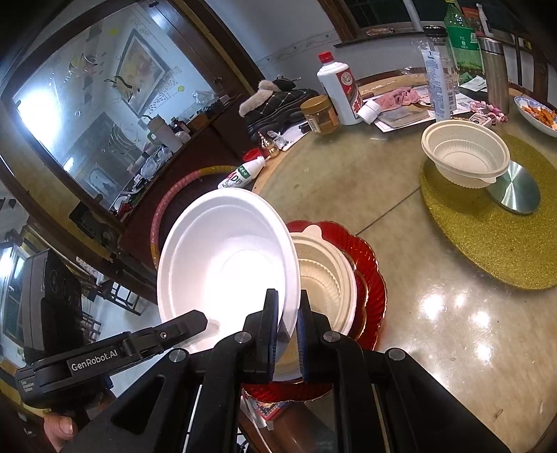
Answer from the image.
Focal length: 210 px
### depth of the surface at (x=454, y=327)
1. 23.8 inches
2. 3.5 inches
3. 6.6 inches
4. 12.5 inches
3

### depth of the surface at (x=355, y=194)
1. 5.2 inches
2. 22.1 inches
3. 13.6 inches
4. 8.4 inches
3

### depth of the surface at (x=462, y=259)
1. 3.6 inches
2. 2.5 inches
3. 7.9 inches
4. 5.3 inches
3

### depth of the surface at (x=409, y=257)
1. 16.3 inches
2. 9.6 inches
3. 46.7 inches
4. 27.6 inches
2

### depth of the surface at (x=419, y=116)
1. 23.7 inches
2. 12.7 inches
2

